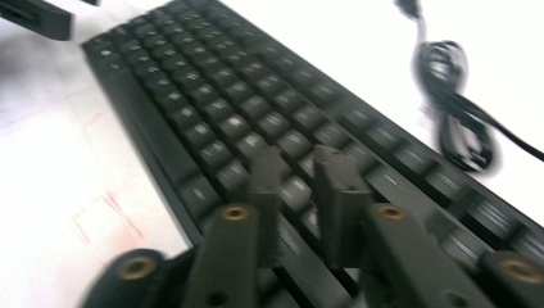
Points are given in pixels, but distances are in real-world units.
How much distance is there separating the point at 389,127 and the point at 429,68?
8.4 cm

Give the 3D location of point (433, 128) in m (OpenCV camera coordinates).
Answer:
(0.106, -0.016, 0.182)

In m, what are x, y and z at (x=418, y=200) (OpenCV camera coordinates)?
(0.069, 0.022, 0.130)

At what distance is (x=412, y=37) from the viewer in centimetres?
23.8

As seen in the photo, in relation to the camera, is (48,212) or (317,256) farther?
(48,212)

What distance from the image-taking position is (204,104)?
0.180 m

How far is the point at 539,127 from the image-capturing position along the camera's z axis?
0.577 ft

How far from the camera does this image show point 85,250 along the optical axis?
0.151 meters

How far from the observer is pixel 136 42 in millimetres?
229

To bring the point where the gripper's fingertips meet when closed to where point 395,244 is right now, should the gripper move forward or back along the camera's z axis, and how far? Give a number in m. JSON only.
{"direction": "back", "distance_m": 0.053}

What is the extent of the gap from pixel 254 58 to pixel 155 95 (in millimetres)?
74

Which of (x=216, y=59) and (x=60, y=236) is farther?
(x=216, y=59)

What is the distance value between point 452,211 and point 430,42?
149 millimetres

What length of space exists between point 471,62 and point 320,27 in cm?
12.6

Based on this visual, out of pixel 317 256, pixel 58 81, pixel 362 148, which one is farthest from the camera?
pixel 58 81

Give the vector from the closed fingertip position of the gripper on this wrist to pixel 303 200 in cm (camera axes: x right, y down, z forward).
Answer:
(0.7, 1.6, 2.3)

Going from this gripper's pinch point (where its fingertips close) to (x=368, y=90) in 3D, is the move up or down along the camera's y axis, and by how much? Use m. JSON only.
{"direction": "up", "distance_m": 0.053}

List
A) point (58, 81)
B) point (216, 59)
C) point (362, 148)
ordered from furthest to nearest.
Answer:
point (58, 81)
point (216, 59)
point (362, 148)

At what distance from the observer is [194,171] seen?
153 millimetres

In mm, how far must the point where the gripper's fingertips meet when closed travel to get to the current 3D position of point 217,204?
49

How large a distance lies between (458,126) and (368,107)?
5.8cm

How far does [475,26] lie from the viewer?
24.1 cm

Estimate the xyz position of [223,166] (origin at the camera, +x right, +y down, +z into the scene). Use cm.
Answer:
(-2.6, 0.7, 15.2)

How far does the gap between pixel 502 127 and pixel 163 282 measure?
173 mm

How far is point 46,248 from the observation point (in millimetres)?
153

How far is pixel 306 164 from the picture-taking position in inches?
5.76

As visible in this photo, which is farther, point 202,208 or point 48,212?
point 48,212
